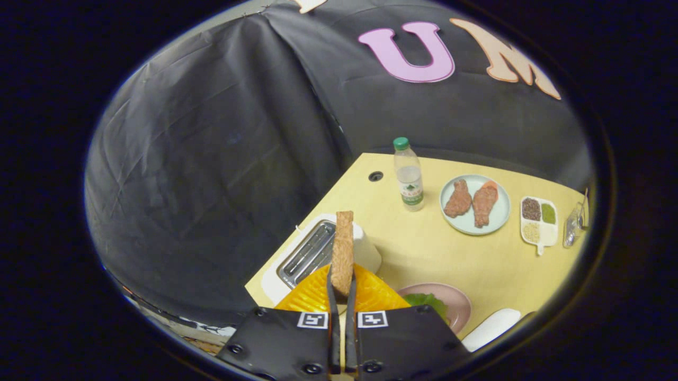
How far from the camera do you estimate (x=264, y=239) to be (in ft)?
2.393

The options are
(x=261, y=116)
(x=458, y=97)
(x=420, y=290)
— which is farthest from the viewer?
(x=261, y=116)

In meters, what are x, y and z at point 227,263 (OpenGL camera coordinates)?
(-0.556, -0.360, -0.634)

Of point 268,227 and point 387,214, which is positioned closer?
point 387,214

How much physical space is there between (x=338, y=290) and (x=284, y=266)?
0.709 feet

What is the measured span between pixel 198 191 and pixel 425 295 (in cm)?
79.1

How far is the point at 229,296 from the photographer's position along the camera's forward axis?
664 mm

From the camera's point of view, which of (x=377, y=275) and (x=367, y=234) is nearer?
(x=377, y=275)

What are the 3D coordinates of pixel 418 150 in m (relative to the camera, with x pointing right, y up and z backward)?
(0.306, 0.221, -0.642)

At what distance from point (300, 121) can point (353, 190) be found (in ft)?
1.334

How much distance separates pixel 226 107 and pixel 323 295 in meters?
0.733

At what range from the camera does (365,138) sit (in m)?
0.728

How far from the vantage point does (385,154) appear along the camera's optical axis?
2.374ft

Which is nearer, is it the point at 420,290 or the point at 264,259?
the point at 420,290

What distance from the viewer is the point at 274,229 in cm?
74.9

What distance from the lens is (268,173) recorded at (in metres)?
0.664

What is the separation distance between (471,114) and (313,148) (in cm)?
65.4

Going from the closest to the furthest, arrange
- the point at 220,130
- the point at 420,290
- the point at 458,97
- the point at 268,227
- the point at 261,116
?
the point at 420,290
the point at 458,97
the point at 220,130
the point at 261,116
the point at 268,227

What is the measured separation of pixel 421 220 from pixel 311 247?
0.296 meters

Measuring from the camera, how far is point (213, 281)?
1.959 ft

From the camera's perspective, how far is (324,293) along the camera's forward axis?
0.296 feet

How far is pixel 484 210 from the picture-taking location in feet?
1.074

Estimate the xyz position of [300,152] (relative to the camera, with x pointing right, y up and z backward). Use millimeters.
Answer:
(-192, 230, -727)
